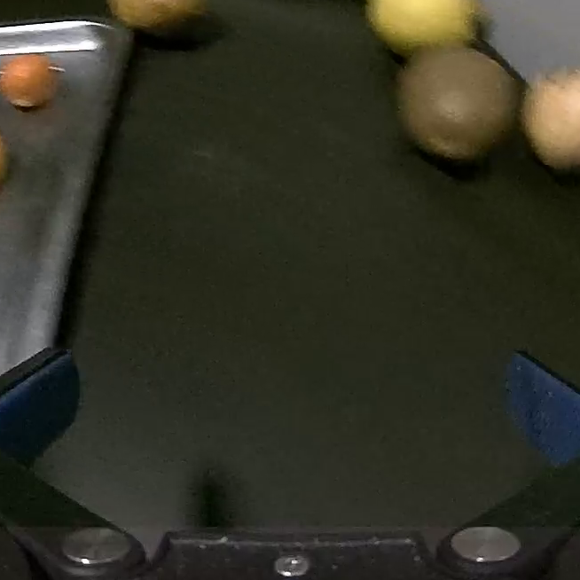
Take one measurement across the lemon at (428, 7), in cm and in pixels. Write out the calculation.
Physical size ≈ 6.4 cm
Edges: (368, 18), (472, 0)
Apparent size = sqrt((472 - 368)^2 + (18 - 0)^2) = 106 px
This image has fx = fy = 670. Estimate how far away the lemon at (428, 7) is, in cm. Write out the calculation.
Depth = focal length * physical size / apparent size = 670 * 6.4 / 106 = 40.5 cm
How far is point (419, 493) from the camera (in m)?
0.204
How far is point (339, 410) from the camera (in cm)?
23.0
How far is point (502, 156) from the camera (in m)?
0.339
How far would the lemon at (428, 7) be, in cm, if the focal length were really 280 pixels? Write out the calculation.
Depth = focal length * physical size / apparent size = 280 * 6.4 / 106 = 16.9 cm
